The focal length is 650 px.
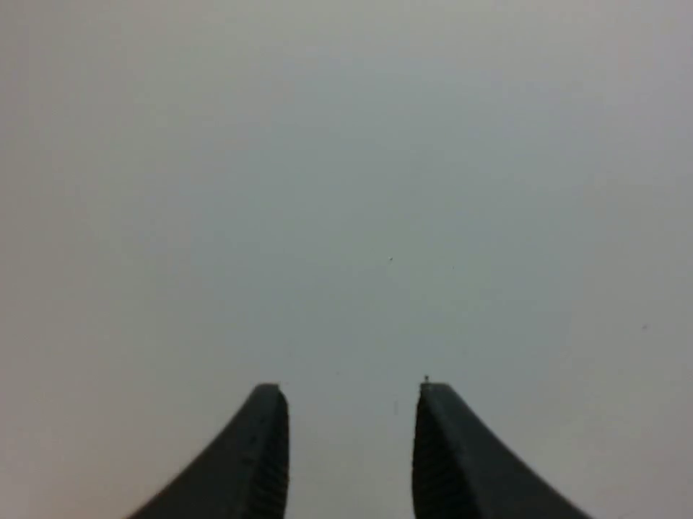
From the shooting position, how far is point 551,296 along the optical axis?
580 mm

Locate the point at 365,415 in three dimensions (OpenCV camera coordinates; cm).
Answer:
(1.8, 14.4, 59.6)

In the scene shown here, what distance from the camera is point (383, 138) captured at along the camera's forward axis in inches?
22.65

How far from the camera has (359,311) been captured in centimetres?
58.8

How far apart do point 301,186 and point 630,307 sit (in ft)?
1.02

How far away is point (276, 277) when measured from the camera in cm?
57.2

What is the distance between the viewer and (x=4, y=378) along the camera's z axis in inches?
20.99

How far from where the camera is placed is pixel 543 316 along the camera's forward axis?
0.58m

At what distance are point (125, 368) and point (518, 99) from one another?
15.95 inches

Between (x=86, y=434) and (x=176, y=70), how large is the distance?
316mm

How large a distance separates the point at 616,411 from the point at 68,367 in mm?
480

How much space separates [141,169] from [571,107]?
1.201ft

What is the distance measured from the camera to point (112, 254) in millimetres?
543

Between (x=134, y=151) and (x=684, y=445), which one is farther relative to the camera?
(x=684, y=445)

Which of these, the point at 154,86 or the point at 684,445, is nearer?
the point at 154,86

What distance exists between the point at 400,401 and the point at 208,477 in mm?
530

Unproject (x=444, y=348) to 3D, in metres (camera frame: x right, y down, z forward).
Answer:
(0.087, 0.080, 0.581)

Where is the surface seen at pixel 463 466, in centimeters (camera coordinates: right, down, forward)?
(1.6, 2.8, 8.7)

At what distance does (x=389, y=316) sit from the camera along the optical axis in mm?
586

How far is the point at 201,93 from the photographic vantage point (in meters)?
0.55
